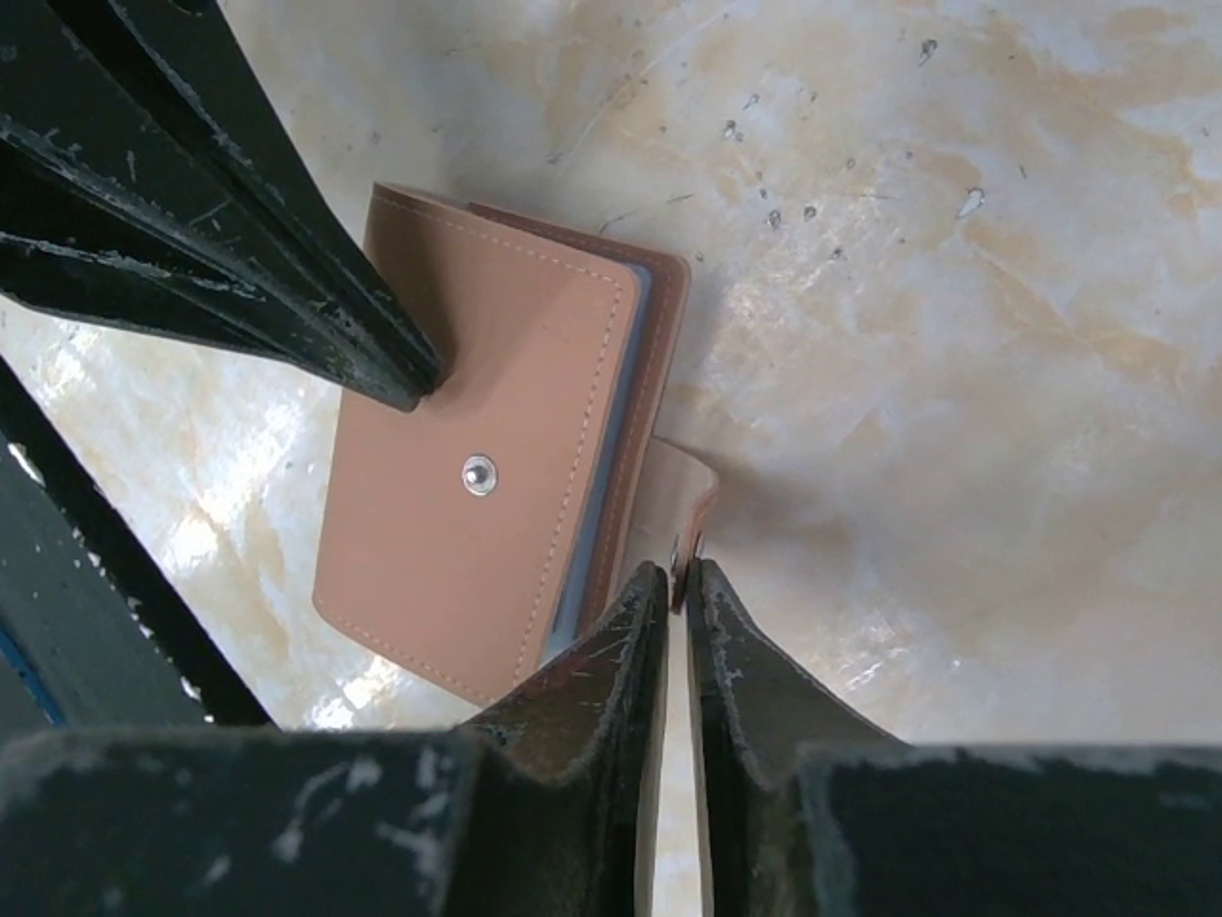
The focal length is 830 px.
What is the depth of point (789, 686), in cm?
8.9
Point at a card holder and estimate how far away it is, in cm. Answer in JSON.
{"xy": [482, 486], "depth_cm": 17.8}
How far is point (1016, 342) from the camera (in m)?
0.162
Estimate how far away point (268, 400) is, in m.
0.232
